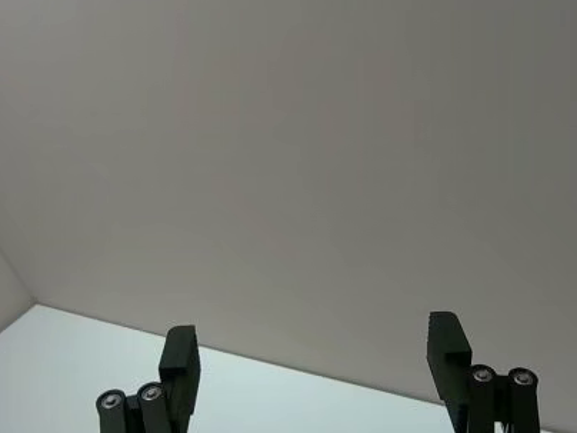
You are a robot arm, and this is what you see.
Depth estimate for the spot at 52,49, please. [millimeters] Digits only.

479

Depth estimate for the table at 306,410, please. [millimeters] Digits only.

487

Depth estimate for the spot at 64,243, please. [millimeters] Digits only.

728

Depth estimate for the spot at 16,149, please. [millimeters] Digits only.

646

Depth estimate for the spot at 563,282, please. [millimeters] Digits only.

321

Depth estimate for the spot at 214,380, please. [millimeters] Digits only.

548

